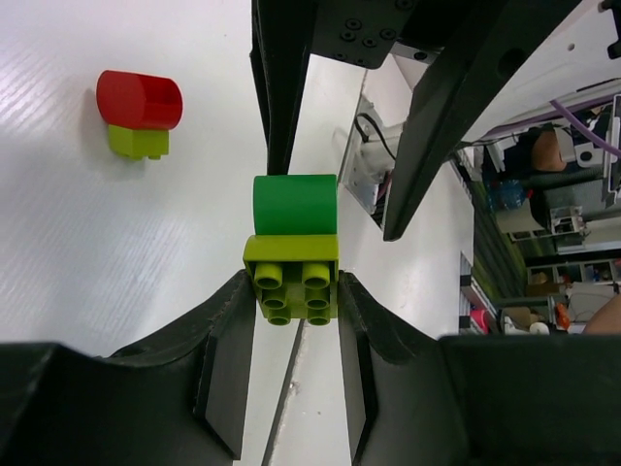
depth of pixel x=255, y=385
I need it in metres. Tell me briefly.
The z-distance from the camera to pixel x=255, y=385 is 0.369 metres.
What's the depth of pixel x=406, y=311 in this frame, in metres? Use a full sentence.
From the viewpoint of this photo, pixel x=406, y=311 is 0.654 metres away.
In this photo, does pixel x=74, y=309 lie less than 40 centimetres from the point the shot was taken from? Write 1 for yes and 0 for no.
1
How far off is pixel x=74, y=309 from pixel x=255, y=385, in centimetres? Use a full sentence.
The actual distance between pixel x=255, y=385 and pixel x=74, y=309 is close to 18.3 centimetres.
